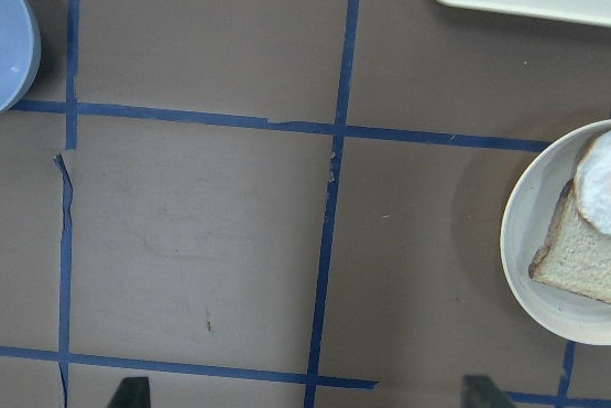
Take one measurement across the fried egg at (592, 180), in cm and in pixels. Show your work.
Real size ≈ 7.0 cm
Edge pixels: (592, 142), (592, 225)
Size in pixels = 225 − 142 = 83 px
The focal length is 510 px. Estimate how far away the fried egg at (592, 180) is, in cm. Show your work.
Distance = focal length × real size ÷ size in pixels = 510 × 7.0 ÷ 83 = 43.0 cm
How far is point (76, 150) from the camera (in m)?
0.460
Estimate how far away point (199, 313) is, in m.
0.481
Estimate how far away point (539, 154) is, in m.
0.426
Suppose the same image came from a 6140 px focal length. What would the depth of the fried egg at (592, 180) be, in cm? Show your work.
Distance = focal length × real size ÷ size in pixels = 6140 × 7.0 ÷ 83 = 517.8 cm
